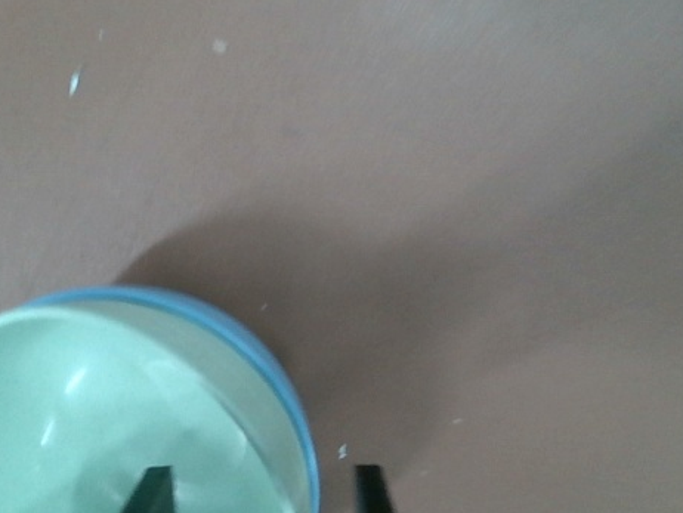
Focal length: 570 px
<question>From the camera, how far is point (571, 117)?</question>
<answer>196 mm</answer>
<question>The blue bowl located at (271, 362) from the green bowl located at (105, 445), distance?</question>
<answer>79 mm</answer>
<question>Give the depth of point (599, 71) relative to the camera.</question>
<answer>193 mm</answer>
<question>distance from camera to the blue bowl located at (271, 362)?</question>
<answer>190 mm</answer>
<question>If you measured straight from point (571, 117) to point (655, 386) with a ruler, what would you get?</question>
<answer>101 mm</answer>
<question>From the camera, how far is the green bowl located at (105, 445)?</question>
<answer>210 mm</answer>
